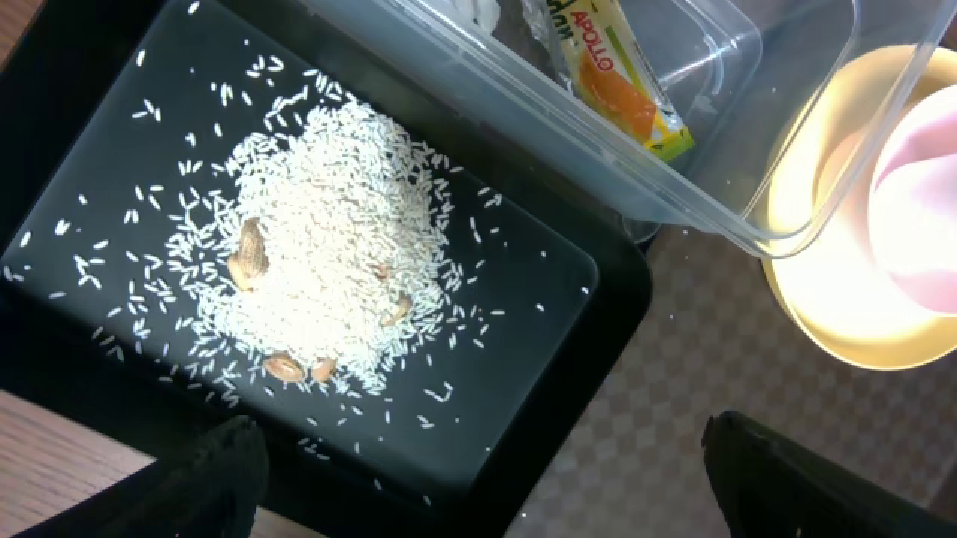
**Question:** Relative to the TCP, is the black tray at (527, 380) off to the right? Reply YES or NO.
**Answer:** YES

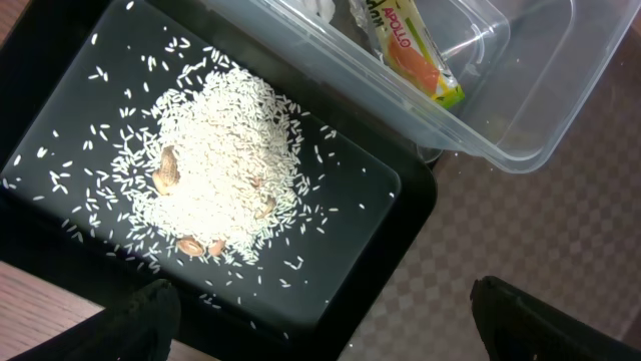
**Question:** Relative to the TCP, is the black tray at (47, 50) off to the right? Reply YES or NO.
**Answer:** NO

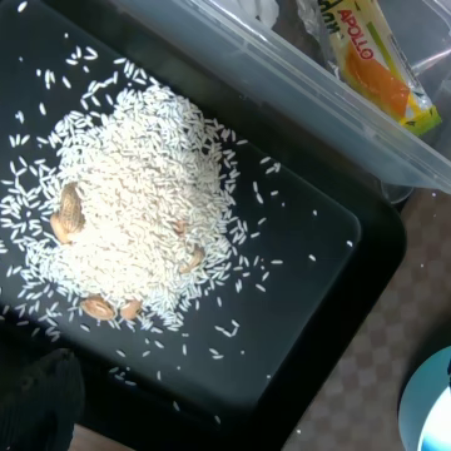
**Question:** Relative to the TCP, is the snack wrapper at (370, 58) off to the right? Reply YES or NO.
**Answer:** YES

